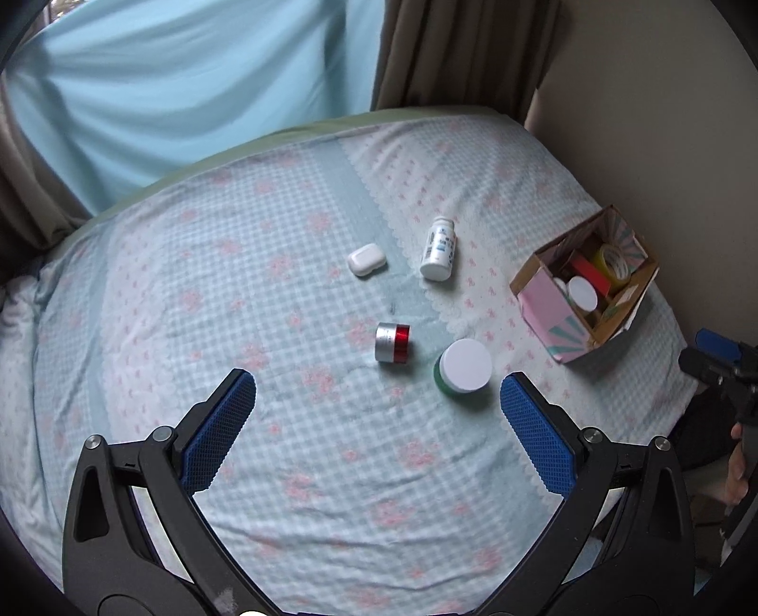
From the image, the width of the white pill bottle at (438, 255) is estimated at 4.8 centimetres.
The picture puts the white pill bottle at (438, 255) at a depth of 43.3 centimetres.
